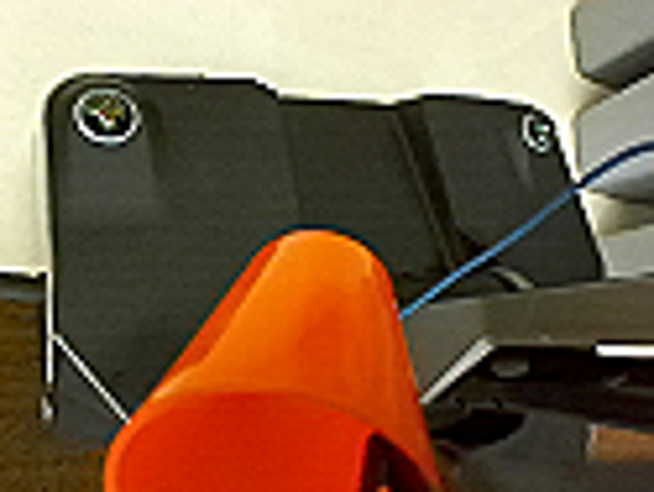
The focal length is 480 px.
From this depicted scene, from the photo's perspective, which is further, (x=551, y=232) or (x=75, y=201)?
(x=551, y=232)

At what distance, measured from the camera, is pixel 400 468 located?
3.51 inches

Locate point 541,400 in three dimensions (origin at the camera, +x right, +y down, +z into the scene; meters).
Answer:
(0.131, 0.094, 0.290)

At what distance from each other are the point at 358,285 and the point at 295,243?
0.032 meters

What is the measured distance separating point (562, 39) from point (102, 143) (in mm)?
968

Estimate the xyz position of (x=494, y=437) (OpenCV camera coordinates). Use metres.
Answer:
(0.164, 0.187, 0.465)

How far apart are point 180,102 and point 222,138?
55 mm

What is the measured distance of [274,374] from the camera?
0.289 ft

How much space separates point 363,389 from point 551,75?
3.395 feet

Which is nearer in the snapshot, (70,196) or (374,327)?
(374,327)

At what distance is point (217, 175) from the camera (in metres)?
0.464

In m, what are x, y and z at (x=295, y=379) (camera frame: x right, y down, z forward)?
(-0.006, 0.025, 0.087)

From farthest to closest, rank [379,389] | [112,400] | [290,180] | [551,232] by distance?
[551,232]
[290,180]
[112,400]
[379,389]

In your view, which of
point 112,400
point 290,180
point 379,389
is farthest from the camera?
point 290,180

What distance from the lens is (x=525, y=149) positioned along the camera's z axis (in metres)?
0.646

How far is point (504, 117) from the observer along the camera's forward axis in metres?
0.651

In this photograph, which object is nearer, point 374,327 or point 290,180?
point 374,327

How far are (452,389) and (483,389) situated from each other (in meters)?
0.022

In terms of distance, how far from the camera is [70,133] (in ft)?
1.391

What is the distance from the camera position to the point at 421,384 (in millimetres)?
330

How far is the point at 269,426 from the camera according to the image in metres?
0.144

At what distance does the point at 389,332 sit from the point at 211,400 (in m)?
0.046

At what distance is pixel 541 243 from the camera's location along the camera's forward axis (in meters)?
0.608
